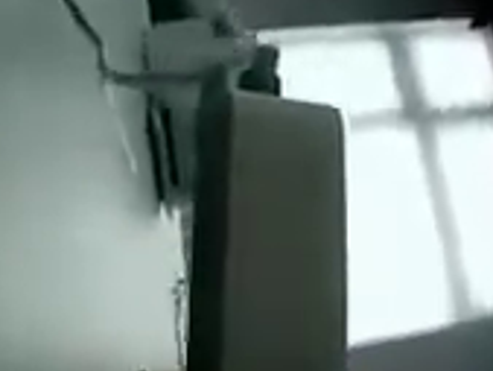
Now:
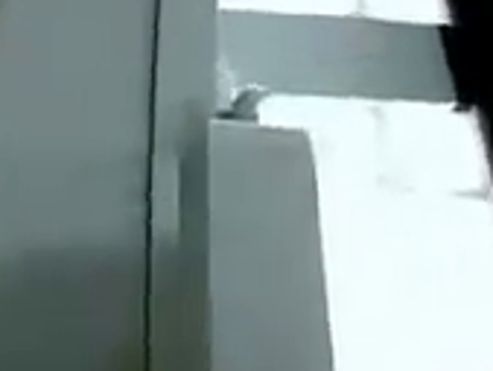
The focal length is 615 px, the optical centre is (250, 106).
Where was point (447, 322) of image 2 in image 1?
[479, 246]
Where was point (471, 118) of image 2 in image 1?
[485, 36]
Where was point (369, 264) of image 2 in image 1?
[403, 185]
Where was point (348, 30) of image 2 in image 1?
out of view
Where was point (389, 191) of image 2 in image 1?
[415, 110]
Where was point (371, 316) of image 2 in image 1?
[411, 237]
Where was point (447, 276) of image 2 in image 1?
[481, 189]
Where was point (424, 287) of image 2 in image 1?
[459, 203]
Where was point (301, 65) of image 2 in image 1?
out of view
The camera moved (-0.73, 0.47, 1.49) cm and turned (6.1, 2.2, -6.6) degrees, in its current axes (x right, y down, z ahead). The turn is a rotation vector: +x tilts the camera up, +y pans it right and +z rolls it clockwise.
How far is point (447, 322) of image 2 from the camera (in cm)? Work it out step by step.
Same point in image 1: (479, 246)
Lens distortion: too large to triangulate
Estimated depth ≈ 290.9 cm
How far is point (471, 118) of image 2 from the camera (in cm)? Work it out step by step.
Same point in image 1: (485, 36)
Lens distortion: too large to triangulate
Estimated depth ≈ 355.9 cm
